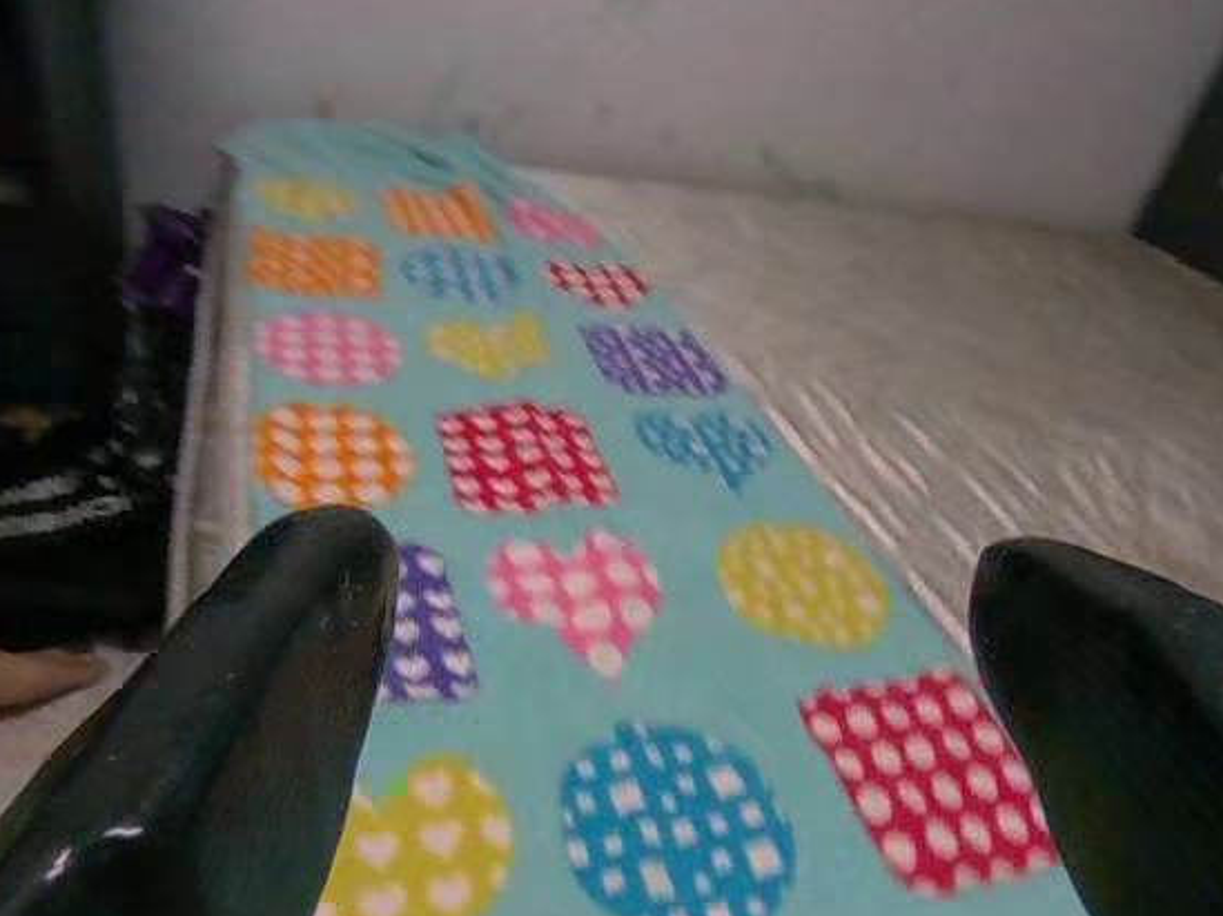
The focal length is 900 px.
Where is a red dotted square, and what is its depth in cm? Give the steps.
Pixel: (930, 772)
Edge pixels: (879, 685), (994, 881)
Size in the image = sqrt((994 - 879)^2 + (881 - 685)^2) = 227 px
Actual size: about 13.8 cm
Distance from the camera = focal length * actual size / size in the image = 900 * 13.8 / 227 = 54.7 cm
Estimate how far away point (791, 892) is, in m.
0.462
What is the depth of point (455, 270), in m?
0.970
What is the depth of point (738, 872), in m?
0.465
